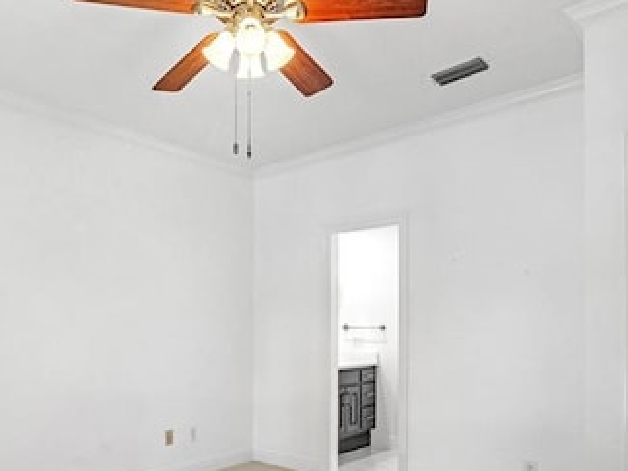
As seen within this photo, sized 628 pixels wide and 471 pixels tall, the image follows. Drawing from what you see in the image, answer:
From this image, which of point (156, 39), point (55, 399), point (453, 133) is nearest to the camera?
point (156, 39)

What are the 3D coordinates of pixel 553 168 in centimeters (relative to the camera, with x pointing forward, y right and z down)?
(385, 141, -39)

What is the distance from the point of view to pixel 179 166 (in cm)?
472

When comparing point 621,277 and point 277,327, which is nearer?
point 621,277

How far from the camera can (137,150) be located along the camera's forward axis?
437 cm

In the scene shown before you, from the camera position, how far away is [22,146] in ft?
11.7

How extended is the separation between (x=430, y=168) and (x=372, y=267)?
2.02 m

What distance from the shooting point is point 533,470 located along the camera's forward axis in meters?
3.71

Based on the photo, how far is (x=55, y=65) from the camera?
125 inches

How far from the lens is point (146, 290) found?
4.33m

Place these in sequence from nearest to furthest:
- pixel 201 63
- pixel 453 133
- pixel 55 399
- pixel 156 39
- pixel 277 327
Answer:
pixel 201 63 < pixel 156 39 < pixel 55 399 < pixel 453 133 < pixel 277 327

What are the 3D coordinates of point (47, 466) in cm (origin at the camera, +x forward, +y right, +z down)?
(347, -171, 148)

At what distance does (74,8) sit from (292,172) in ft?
8.97

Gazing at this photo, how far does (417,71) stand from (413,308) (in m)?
1.66

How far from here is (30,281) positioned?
3.53 metres

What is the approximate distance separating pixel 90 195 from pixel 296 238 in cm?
182

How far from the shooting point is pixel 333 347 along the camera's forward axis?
15.8 ft

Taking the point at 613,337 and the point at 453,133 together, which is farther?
the point at 453,133

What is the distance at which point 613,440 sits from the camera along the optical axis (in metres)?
2.73

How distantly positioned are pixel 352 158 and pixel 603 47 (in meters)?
2.11

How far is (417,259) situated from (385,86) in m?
1.28

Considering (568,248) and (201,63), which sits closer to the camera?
(201,63)

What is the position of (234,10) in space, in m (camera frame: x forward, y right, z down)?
(2.15, -0.30, -0.79)
